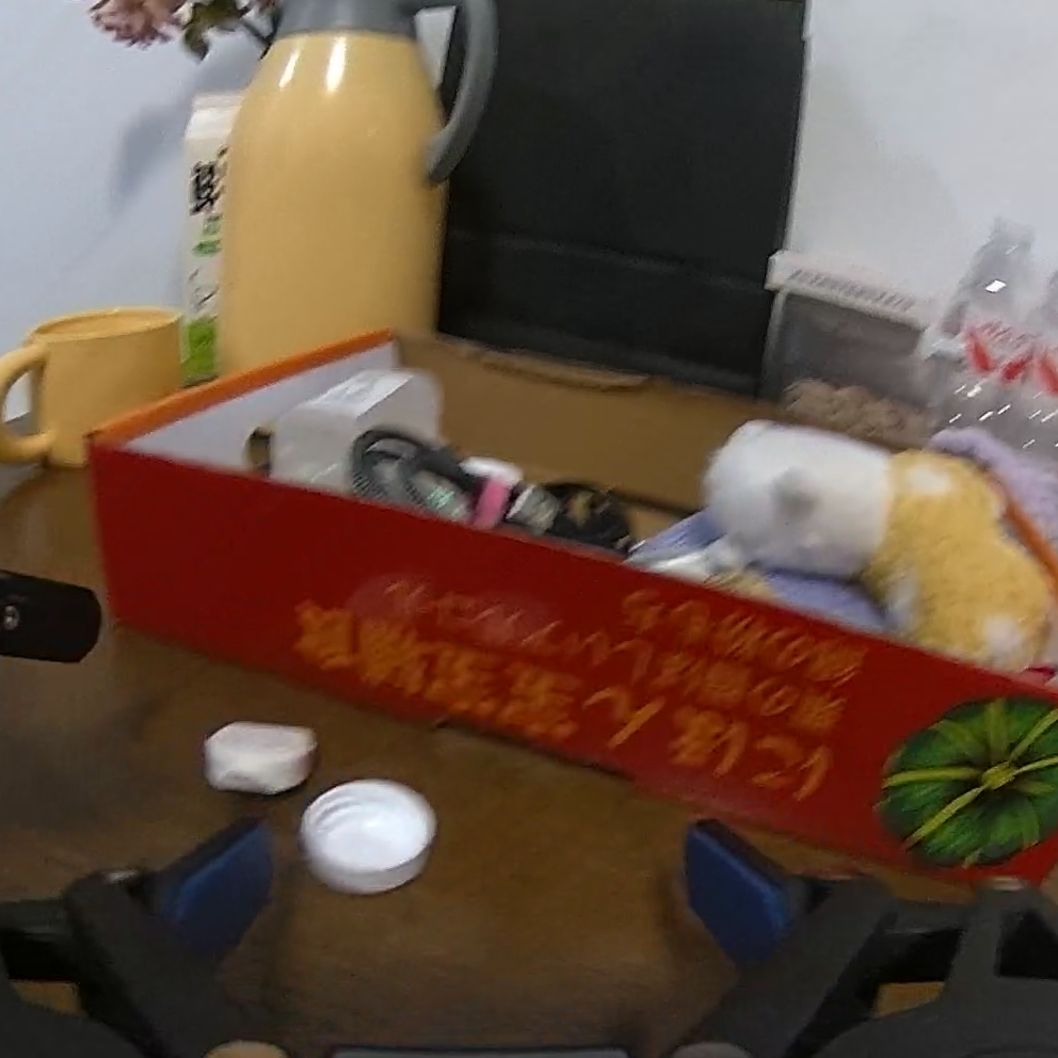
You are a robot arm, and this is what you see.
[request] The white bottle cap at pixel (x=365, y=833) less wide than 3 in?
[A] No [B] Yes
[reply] [B]
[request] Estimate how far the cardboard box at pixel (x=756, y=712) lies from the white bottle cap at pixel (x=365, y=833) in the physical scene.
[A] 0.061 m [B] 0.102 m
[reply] [B]
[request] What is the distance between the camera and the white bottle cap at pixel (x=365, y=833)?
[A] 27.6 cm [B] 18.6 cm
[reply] [B]
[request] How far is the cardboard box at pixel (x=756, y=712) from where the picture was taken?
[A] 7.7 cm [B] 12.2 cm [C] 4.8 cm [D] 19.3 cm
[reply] [D]
